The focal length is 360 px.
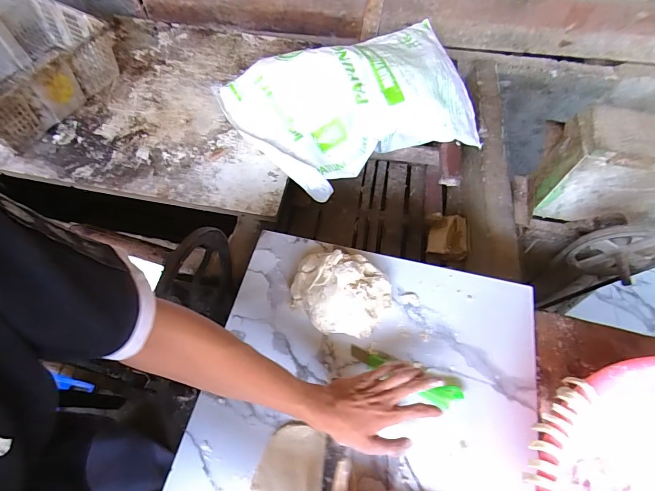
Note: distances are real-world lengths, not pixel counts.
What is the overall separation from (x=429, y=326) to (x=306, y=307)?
8.06 inches

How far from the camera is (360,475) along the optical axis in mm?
487

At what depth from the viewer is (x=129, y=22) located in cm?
128.8

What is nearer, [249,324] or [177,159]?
[249,324]

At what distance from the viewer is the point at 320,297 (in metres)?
0.556

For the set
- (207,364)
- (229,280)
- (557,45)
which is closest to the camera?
(207,364)

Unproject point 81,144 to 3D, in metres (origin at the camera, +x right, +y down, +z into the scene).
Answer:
(-0.708, -0.290, 1.021)

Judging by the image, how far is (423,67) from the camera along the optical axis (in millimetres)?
937

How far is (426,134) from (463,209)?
0.332 m

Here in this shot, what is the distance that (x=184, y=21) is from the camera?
4.313 ft

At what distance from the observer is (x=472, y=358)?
0.567 m

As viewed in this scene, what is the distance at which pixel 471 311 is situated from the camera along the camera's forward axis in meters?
0.607

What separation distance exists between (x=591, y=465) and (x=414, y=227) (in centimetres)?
72.0

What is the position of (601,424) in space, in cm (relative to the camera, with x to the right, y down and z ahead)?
(39.0, 25.7, 52.1)

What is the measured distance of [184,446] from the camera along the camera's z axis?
0.498 metres

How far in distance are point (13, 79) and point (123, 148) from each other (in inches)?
18.85

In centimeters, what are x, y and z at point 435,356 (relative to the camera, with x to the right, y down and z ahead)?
(16.9, 17.5, 56.7)

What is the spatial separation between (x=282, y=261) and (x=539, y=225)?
0.673 m

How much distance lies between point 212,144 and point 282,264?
583 mm

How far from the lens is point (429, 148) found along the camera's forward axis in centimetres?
108.0

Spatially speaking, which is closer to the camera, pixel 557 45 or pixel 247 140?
pixel 247 140

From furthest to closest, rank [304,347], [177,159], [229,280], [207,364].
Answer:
[177,159]
[229,280]
[304,347]
[207,364]

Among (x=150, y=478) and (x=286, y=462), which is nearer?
(x=286, y=462)
